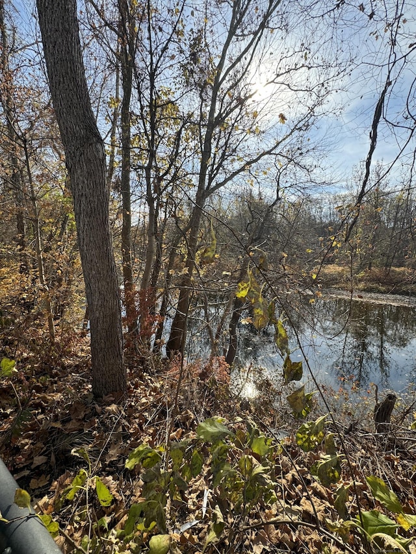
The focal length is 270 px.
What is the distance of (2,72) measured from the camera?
4.70m

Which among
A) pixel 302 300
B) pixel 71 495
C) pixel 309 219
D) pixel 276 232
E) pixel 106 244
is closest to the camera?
pixel 71 495

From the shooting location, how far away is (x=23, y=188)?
532 cm

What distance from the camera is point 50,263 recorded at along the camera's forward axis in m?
6.51

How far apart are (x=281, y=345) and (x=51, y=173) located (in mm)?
6583

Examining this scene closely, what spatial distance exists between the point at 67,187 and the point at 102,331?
4.29 metres

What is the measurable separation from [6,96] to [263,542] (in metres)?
7.18

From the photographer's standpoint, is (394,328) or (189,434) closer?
(189,434)

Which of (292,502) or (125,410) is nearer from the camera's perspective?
(292,502)

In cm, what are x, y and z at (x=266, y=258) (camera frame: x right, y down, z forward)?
(22, -7, 102)

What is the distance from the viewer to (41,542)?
94 cm

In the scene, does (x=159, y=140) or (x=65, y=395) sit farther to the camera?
(x=159, y=140)

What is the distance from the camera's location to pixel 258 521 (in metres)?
1.77

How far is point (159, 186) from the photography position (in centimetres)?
167

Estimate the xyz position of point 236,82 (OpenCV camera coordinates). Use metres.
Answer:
(0.73, -4.93, 6.73)

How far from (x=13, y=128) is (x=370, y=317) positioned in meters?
16.8

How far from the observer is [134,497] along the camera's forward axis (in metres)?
2.11

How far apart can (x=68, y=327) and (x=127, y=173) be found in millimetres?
3712

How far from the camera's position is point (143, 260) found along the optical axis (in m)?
8.66

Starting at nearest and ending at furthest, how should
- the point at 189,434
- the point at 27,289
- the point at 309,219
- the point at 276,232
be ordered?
the point at 189,434 < the point at 27,289 < the point at 276,232 < the point at 309,219

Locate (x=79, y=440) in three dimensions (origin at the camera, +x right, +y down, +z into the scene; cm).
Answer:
(-130, 166, 270)

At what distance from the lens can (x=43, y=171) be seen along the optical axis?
6105 mm

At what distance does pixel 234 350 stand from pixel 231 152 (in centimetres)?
589
